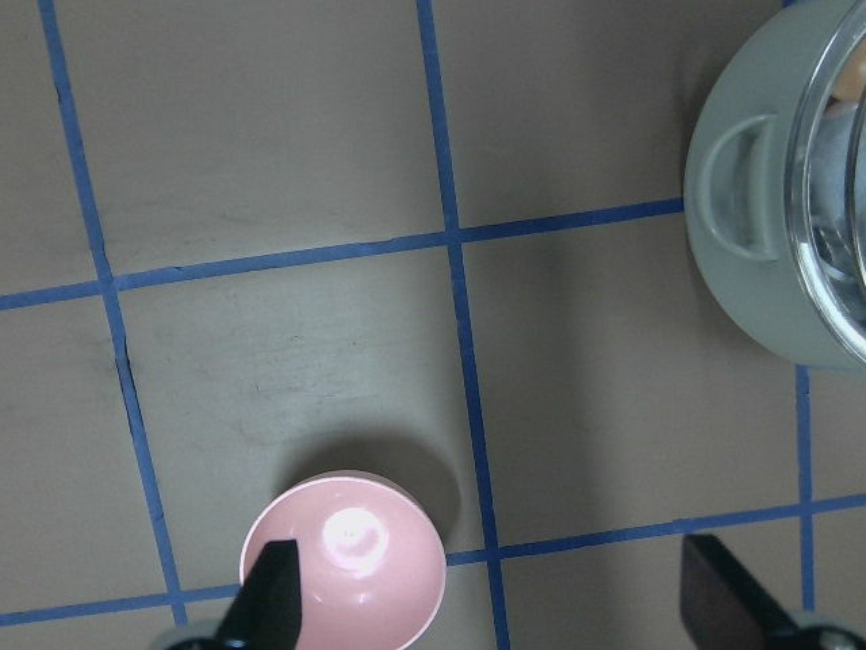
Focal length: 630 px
Input: In your own frame, how far and which ways do you need to move to touch the lid, in cm? No need to be exact.
Output: 17 centimeters right, 15 centimeters up and 15 centimeters forward from the fingertips.
Input: In your own frame, how far and which ways do you need to move to touch the tan egg, in cm? No need to be exact.
Output: 20 centimeters right, 16 centimeters up and 18 centimeters forward from the fingertips.
Input: In which direction and by how much should the end effector translate sideways to align with the small pink bowl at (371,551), in cm? No need to be exact.
Output: 6 centimeters left.
Input: Report the distance the small pink bowl lies ahead of the fingertips along the gripper's heading. (in cm) No need to be exact.
Output: That'd be 29 centimeters.
